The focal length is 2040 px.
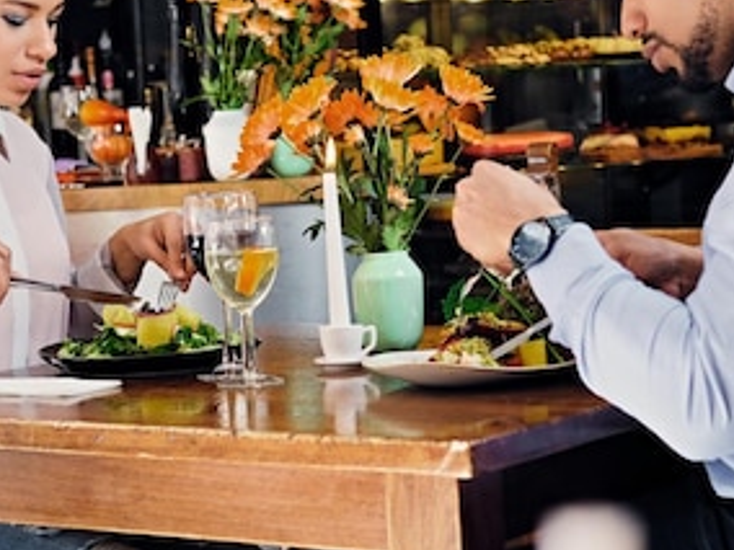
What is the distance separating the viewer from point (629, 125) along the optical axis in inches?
250

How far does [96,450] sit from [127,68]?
192 inches

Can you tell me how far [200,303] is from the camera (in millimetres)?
4411

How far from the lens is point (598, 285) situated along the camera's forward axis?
1.96m

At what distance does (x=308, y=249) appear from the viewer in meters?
4.68

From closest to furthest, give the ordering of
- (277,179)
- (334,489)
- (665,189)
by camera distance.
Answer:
(334,489)
(277,179)
(665,189)

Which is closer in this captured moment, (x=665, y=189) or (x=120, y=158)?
(x=120, y=158)

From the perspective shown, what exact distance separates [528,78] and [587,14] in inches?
10.8

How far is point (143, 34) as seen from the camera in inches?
259

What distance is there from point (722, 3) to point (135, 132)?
104 inches

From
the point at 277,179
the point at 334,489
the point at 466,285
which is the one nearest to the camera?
the point at 334,489

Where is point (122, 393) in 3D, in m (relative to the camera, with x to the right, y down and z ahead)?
(-0.28, 0.14, 2.32)

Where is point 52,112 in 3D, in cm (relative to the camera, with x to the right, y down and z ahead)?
(-97, -50, 625)

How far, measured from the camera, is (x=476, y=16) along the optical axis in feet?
20.4

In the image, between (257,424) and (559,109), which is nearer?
(257,424)

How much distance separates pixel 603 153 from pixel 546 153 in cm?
368

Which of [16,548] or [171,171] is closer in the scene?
[16,548]

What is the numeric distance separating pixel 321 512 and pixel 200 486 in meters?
0.16

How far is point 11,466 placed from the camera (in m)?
2.24

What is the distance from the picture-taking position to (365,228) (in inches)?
101

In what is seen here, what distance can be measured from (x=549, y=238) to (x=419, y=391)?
0.29 m

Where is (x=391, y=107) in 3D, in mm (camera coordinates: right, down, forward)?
(29, -199, 2421)

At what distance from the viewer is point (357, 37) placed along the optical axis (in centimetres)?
613
